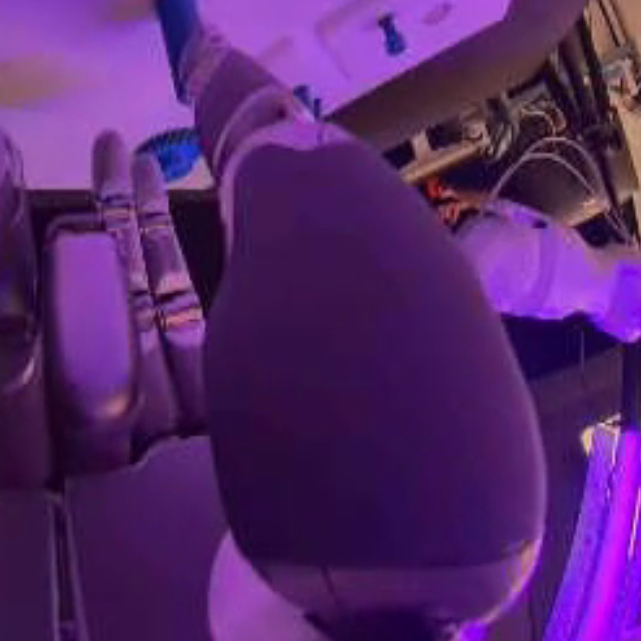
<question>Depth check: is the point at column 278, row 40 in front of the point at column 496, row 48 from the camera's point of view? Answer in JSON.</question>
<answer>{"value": true}</answer>
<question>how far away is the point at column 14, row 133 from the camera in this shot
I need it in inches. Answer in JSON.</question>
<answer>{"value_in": 5.2}</answer>
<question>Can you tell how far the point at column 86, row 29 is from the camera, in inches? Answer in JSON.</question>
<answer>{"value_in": 4.1}</answer>
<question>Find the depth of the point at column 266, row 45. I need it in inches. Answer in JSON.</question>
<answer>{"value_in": 7.1}</answer>
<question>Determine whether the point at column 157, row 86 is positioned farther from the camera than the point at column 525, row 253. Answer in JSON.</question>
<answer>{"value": false}</answer>
